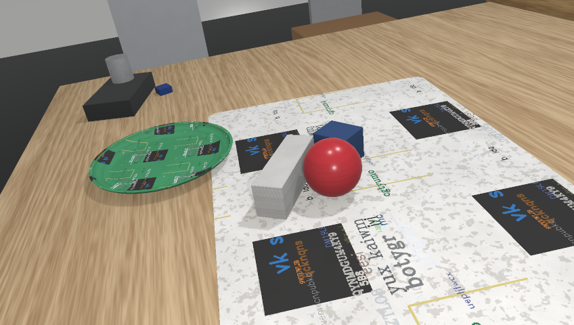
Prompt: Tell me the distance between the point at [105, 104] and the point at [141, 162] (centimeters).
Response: 19 centimeters

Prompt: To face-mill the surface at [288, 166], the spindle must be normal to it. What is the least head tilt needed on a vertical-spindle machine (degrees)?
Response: 0 degrees

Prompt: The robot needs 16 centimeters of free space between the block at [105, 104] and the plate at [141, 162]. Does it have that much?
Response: no

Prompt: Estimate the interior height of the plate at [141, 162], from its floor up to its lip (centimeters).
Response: 1 centimeter

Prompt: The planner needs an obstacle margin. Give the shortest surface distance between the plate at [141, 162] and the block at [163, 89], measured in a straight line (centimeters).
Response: 16 centimeters

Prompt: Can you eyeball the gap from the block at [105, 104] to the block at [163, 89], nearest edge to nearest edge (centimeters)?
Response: 1 centimeter

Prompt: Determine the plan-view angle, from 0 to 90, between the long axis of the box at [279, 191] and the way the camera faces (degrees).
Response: 23 degrees

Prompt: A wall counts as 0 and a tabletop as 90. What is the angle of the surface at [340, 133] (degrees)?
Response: 90 degrees

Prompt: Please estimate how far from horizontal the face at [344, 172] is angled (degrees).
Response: 74 degrees

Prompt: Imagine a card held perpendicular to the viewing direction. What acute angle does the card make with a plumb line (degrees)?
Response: 30 degrees

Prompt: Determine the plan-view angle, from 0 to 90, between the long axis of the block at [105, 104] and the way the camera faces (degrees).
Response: 4 degrees

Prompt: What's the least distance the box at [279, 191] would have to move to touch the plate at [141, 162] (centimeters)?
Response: 7 centimeters

